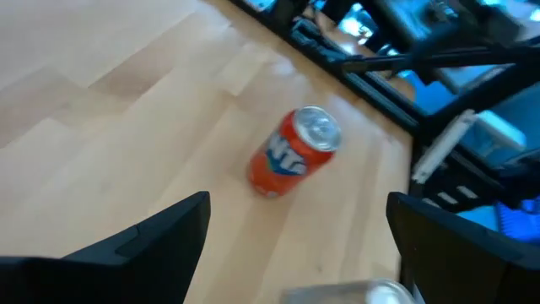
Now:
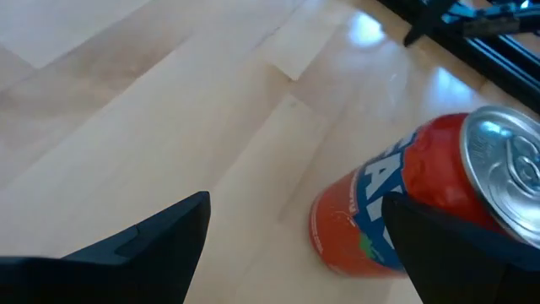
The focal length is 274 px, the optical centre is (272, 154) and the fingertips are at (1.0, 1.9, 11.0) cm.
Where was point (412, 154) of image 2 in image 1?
[283, 131]
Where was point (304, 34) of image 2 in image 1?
[242, 68]
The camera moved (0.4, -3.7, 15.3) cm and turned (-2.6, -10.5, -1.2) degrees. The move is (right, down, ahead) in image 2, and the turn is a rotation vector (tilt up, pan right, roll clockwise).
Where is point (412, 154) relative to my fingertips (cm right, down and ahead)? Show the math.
In image 1: (283, 131)
Lens distortion: small
With the camera's turn undone = (283, 131) rotated by (2.6, 10.5, 1.2) degrees = (335, 118)
Shift in x = 335 - 412 = -77 px
Pixels from centre = 335 - 272 = 63 px
Depth = (focal length * move right - pixels from centre * move ahead) / shift = (274 * 0.4 - 63 * 15.3) / (-77) = (109.6 - 963.9) / (-77) = -854.3 / (-77) = 11.1 cm
Right of the camera = (x - centre x) * depth / focal length = (412 - 272) * 11.1 / 274 = 5.7 cm
Down from the camera = (y - centre y) * depth / focal length = (154 - 154) * 11.1 / 274 = 0.0 cm
Offset = (right, down, depth) - fingertips = (5.7, 0.0, 11.1) - (1.0, 1.9, 11.0) = (4.7, -1.9, 0.1) cm
Would the fingertips close on that exact spot? maybe
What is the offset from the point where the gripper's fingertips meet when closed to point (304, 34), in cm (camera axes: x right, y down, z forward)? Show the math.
In image 1: (242, 68)
Lens distortion: small
With the camera's turn undone = (242, 68) rotated by (2.6, 10.5, 1.2) degrees = (294, 54)
Shift in y = 54 - 34 = 20 px
Pixels from centre = 54 - 154 = -100 px
Depth = (focal length * move down - pixels from centre * move ahead) / shift = (274 * (-3.7) - (-100) * 15.3) / 20 = (-1013.8 - (-1530)) / 20 = 516.2 / 20 = 25.8 cm
Right of the camera = (x - centre x) * depth / focal length = (304 - 272) * 25.8 / 274 = 3.0 cm
Down from the camera = (y - centre y) * depth / focal length = (34 - 154) * 25.8 / 274 = -11.3 cm
Offset = (right, down, depth) - fingertips = (3.0, -11.3, 25.8) - (1.0, 1.9, 11.0) = (2.0, -13.2, 14.8) cm
Would the fingertips close on that exact spot? no
